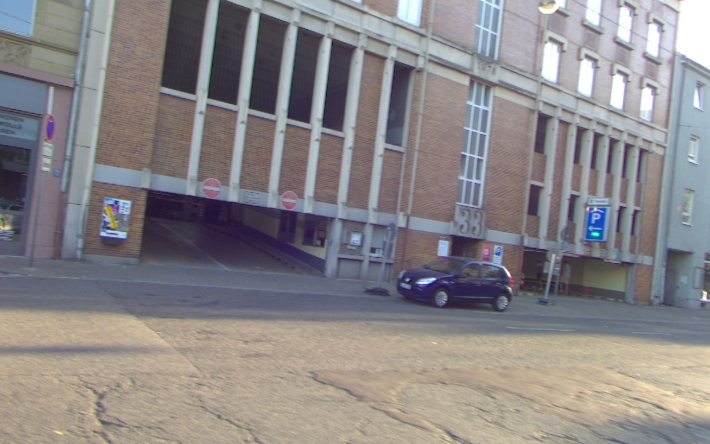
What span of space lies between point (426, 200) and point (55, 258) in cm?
1262

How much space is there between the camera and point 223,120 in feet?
54.6

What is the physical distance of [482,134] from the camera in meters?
22.4

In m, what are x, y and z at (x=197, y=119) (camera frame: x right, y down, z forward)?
(-4.67, -2.92, 15.96)

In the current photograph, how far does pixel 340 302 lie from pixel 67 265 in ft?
22.8

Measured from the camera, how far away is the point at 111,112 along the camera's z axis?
14.8m

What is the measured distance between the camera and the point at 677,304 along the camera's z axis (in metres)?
31.6

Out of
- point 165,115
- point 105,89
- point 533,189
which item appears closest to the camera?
point 105,89

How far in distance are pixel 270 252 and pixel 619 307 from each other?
669 inches

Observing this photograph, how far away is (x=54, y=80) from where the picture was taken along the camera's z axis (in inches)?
547

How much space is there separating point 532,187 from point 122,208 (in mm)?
18444

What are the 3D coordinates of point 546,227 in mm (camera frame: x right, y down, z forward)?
(8677, 227, 24290)

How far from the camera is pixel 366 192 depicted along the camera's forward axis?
63.9ft

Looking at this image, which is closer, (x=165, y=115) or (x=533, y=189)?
(x=165, y=115)

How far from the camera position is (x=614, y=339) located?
40.7ft

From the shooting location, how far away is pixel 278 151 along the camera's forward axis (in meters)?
17.3

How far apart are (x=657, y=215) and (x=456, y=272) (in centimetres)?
1881

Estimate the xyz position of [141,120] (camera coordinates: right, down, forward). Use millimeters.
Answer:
(-6029, -2768, 15202)

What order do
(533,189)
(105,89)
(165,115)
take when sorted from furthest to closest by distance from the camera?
(533,189) → (165,115) → (105,89)

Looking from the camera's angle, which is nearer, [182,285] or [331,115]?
[182,285]

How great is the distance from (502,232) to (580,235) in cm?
526

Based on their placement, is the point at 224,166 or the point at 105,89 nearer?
the point at 105,89

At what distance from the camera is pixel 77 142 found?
566 inches
